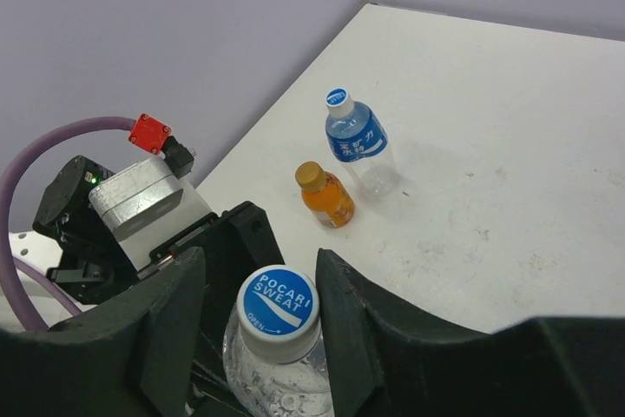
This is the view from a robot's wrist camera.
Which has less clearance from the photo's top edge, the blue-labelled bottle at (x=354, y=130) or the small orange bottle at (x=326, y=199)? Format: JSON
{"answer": "the blue-labelled bottle"}

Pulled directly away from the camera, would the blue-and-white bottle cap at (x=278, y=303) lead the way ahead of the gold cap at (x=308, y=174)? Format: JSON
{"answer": "no"}

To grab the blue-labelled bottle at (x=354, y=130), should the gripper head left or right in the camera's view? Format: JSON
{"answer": "right"}

